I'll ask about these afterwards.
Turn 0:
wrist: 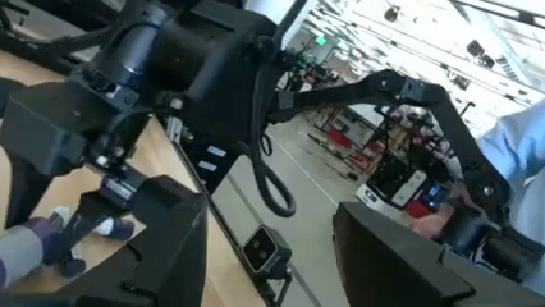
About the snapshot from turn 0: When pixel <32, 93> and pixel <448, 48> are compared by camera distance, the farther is pixel <448, 48>.
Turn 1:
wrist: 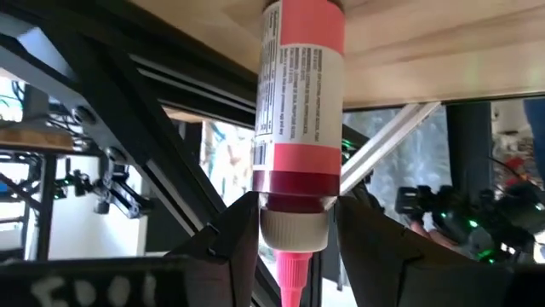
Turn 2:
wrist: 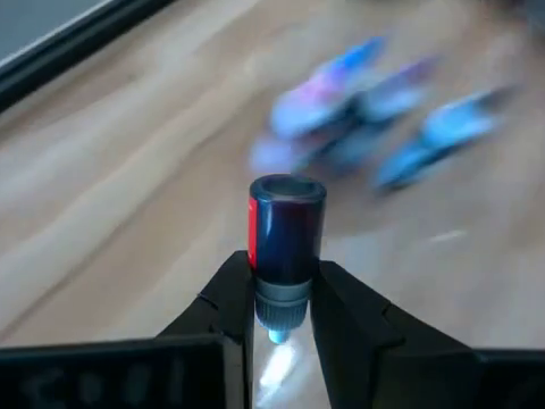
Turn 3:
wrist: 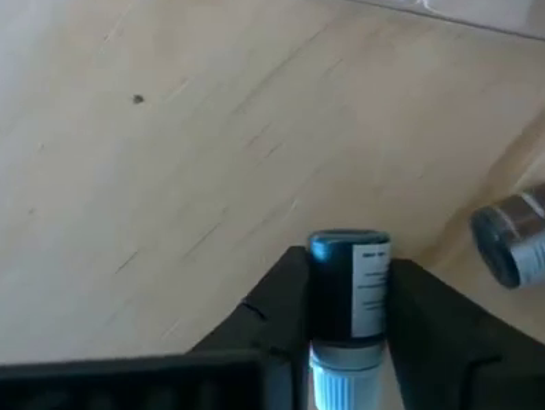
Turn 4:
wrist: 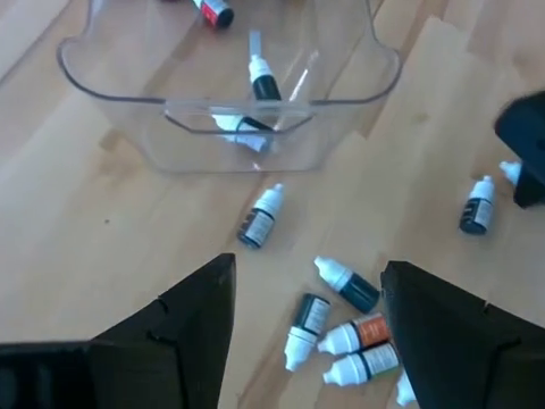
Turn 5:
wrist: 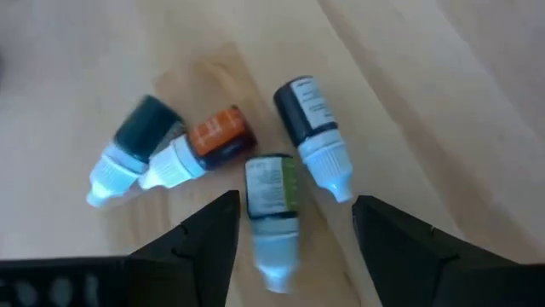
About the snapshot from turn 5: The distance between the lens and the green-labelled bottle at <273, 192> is 10.5 centimeters.
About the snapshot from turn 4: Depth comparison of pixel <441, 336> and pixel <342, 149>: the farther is pixel <342, 149>.
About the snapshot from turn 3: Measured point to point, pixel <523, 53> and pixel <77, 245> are 12.4 centimeters apart.
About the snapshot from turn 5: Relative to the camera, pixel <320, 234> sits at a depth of 11.8 centimeters.
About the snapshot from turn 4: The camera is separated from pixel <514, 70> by 35.2 centimeters.
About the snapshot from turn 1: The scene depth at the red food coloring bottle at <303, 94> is 10.2 centimeters.
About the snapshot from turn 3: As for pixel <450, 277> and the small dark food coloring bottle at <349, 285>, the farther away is pixel <450, 277>.
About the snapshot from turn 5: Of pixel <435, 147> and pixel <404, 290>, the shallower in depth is pixel <404, 290>.
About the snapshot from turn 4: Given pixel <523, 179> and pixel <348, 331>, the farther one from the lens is pixel <523, 179>.
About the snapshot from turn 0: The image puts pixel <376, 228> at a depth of 8.9 centimeters.
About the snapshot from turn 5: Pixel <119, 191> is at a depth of 11.7 centimeters.
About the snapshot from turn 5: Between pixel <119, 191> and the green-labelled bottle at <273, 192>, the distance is 6.7 centimeters.
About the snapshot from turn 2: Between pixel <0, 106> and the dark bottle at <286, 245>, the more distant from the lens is pixel <0, 106>.
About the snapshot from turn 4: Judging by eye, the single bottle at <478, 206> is 28.2 centimeters from the camera.
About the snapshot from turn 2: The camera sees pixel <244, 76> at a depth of 36.7 centimeters.
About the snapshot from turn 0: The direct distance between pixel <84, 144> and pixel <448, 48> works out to 339.8 centimeters.
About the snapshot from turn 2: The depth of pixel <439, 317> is 31.4 centimeters.
